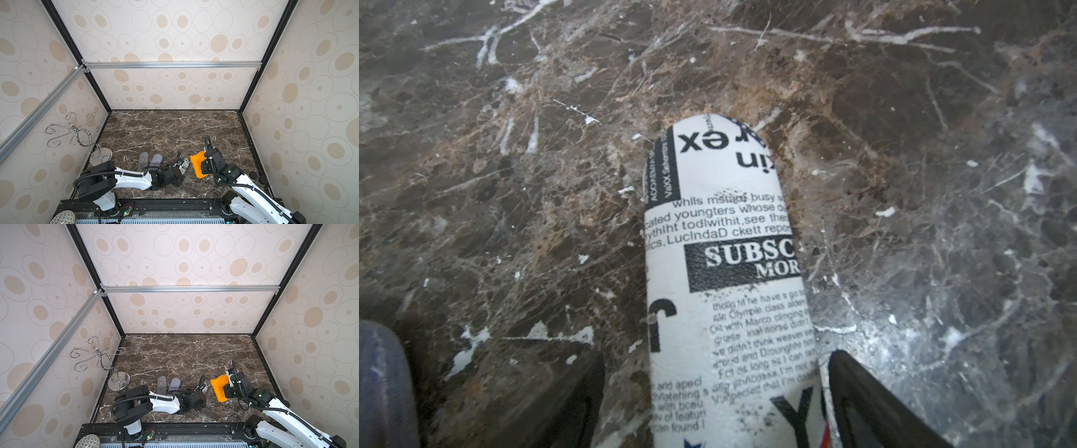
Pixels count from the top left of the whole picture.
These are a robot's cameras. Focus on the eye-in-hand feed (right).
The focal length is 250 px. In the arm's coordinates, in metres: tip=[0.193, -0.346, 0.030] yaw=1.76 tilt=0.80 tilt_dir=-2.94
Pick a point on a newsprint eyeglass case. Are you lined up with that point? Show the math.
Newsprint eyeglass case: at (720, 251)
Where the gripper would land, going straight down: (715, 365)
Error right in the picture ≈ 0.002 m
Error up in the picture ≈ 0.036 m
Picture right, in the arm's axes = (cos(yaw), sin(yaw)) = (cos(1.76), sin(1.76)) = (-0.188, 0.982)
Picture up, in the arm's axes = (-sin(yaw), cos(yaw)) = (-0.982, -0.188)
Move = error right · picture right + error up · picture up = 0.002 · (-0.188, 0.982) + 0.036 · (-0.982, -0.188) = (-0.036, -0.005) m
Target = tip + move = (0.193, -0.346) + (-0.036, -0.005) = (0.157, -0.351) m
Length of the move = √((-0.036)² + (-0.005)²) = 0.036 m
Lined up (within 0.02 m)? 0.036 ≥ 0.02, so no
